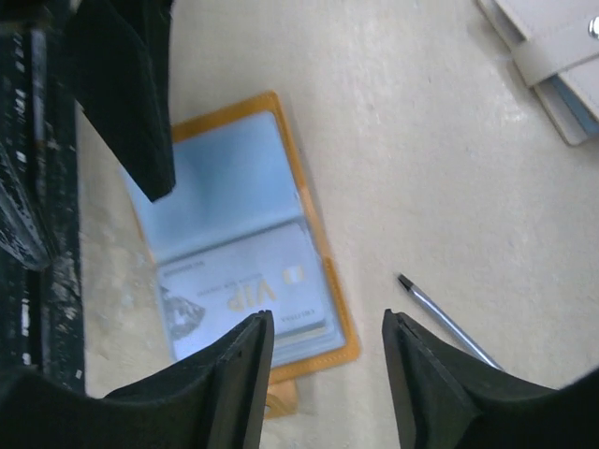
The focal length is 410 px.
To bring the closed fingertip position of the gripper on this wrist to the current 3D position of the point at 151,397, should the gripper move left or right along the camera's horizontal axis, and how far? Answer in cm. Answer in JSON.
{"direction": "left", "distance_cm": 3.5}

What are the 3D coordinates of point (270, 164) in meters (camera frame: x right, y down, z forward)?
(-0.015, -0.033, 0.228)

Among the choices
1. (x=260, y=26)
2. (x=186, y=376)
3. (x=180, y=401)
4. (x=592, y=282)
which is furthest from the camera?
(x=260, y=26)

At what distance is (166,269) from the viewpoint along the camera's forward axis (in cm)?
23.5

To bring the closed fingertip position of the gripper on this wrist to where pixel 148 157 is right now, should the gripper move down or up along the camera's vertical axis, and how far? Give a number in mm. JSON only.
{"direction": "up", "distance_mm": 57}

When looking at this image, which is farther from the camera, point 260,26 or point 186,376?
point 260,26

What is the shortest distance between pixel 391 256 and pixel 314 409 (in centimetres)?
9.9

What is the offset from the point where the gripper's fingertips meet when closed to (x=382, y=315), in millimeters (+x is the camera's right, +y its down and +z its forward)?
(36, 23, 79)

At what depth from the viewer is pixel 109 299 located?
26.0 centimetres

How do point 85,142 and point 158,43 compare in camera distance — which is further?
point 85,142

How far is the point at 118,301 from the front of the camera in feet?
0.847

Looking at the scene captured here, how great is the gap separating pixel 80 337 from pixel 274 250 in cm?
14.2

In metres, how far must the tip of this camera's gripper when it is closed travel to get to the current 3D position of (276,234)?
0.081

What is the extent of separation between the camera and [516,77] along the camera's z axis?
21.7cm

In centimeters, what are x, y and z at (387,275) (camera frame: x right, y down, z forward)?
(5.0, 2.9, 22.7)

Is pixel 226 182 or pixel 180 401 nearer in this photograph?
pixel 180 401

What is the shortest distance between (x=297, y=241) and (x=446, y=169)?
0.093 metres

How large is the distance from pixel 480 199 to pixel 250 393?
6.65 inches

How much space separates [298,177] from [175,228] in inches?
2.95

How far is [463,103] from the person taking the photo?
22.2 cm

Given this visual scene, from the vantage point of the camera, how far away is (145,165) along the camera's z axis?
18.7cm

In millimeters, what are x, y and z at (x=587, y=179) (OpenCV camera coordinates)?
(157, -25, 208)

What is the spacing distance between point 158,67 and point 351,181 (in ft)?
0.375

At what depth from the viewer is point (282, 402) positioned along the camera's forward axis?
0.234 metres

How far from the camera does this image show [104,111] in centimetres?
18.3

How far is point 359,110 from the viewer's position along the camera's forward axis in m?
0.233

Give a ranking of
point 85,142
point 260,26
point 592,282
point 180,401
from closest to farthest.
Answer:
1. point 180,401
2. point 592,282
3. point 260,26
4. point 85,142
